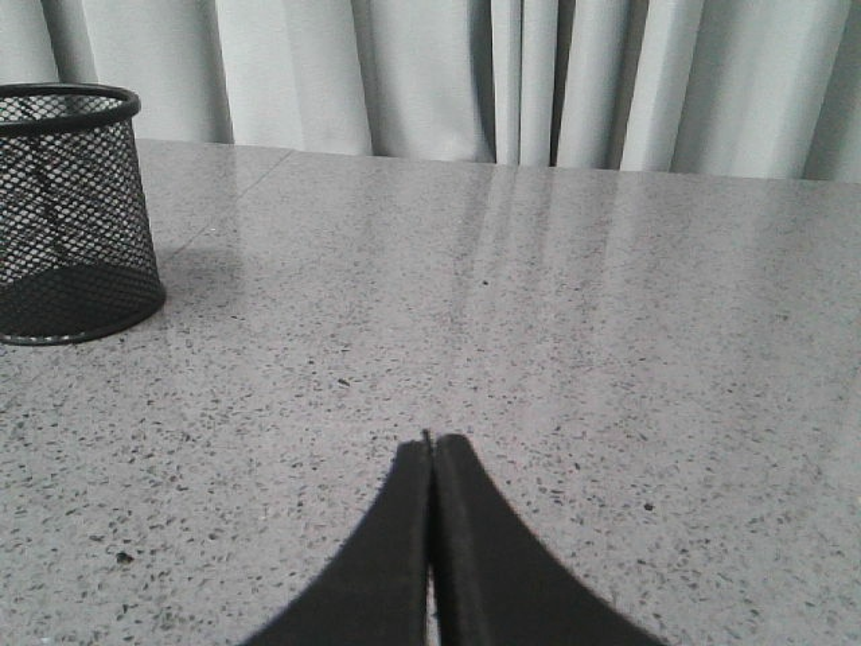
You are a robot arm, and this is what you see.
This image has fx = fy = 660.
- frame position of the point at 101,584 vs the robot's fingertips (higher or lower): lower
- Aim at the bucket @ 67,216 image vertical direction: up
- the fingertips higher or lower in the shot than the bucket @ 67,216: lower
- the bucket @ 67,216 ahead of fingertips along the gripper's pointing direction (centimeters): 17
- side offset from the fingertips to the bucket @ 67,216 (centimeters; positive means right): -15
